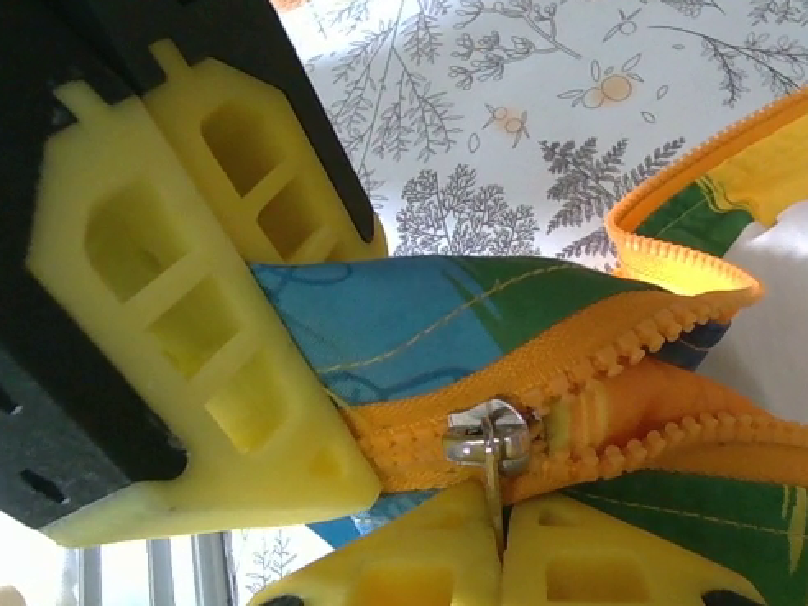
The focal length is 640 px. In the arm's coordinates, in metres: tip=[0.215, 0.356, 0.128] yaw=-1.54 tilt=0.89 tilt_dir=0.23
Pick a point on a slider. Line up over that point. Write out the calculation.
Slider: pixel (493, 434)
Going straight down, the gripper lands at: (589, 543)
Offset right in the image ~ 0.003 m
Offset up in the image ~ 0.010 m
Image right, in the arm's axes = (cos(yaw), sin(yaw)) = (cos(-1.54), sin(-1.54)) = (0.031, -1.000)
Image up, in the arm's axes = (-sin(yaw), cos(yaw)) = (1.000, 0.031)
Move = offset right * image right + offset up * image up = 0.003 * (0.031, -1.000) + 0.010 * (1.000, 0.031) = (0.010, -0.003) m
New position = tip + move = (0.215, 0.356) + (0.010, -0.003) = (0.225, 0.353) m
Length of the move = sqrt(0.010**2 + (-0.003)**2) = 0.010 m
Already lined up (within 0.02 m)? 0.010 < 0.02, so yes
